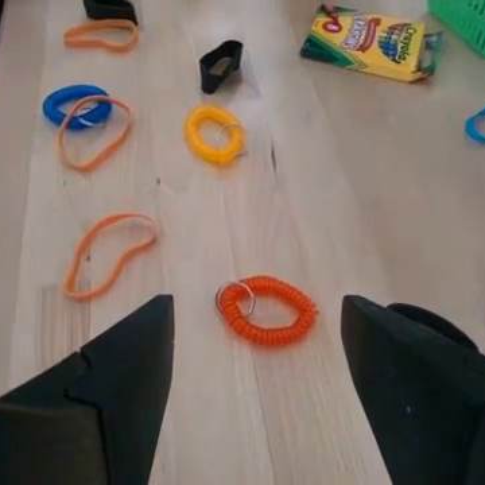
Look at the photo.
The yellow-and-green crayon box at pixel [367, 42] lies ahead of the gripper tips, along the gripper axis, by 32.3 centimeters.
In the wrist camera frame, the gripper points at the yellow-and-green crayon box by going up.
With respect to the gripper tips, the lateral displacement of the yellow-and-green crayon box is 11.5 centimeters right.
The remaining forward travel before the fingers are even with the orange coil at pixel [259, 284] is 14.9 centimeters.
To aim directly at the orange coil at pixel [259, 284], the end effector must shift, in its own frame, down.
